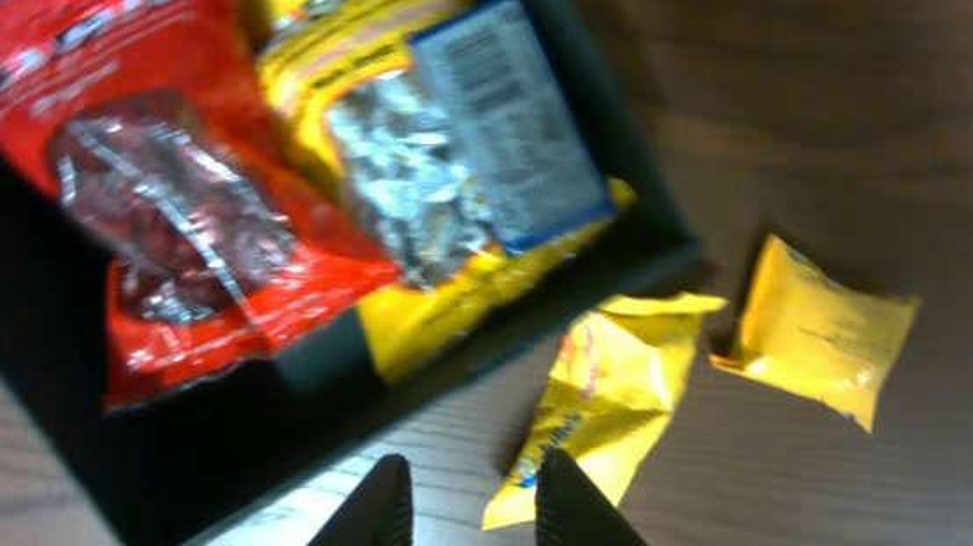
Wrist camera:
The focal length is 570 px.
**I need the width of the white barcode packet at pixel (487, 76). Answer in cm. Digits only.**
3.5

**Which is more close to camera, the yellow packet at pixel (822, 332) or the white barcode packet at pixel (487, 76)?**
white barcode packet

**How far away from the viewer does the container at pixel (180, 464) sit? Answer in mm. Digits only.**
212

